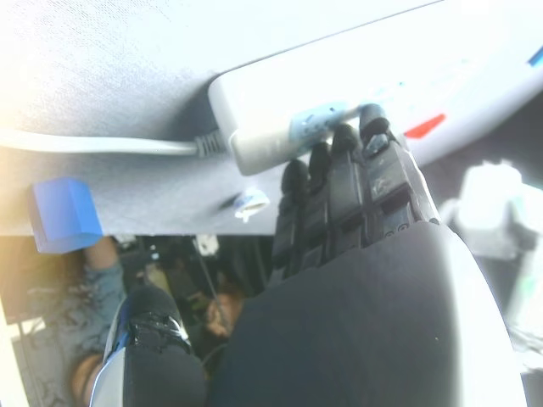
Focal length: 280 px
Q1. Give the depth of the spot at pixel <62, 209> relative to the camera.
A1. Roughly 5.8 in from the viewpoint.

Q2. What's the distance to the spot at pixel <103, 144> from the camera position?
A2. Around 5.5 in.

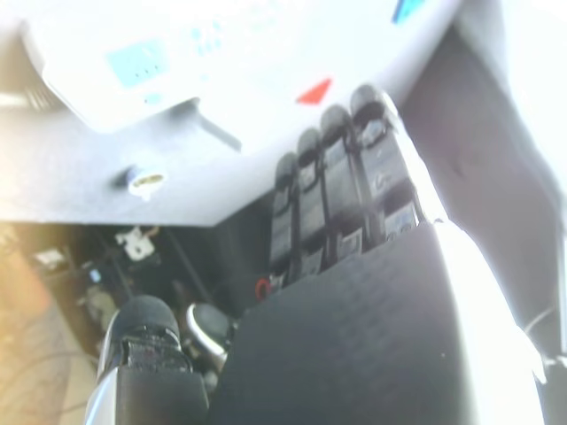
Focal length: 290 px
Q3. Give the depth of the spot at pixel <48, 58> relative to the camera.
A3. Roughly 5.7 in from the viewpoint.

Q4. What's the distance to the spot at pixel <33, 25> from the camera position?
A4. Around 5.7 in.

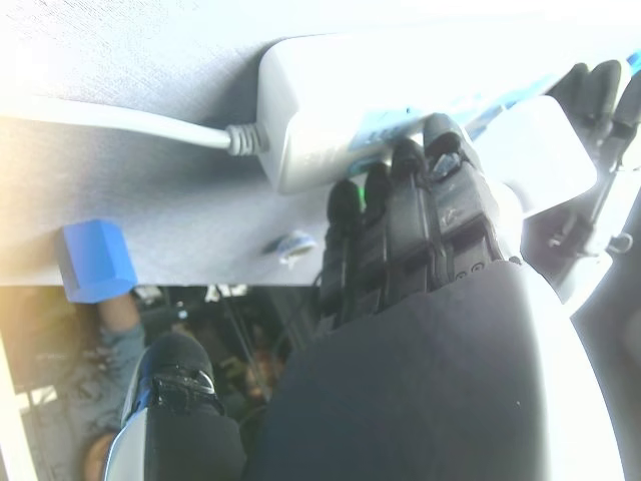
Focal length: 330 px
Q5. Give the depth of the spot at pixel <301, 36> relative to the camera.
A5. Roughly 4.9 in from the viewpoint.

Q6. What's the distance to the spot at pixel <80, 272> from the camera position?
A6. Around 6.2 in.

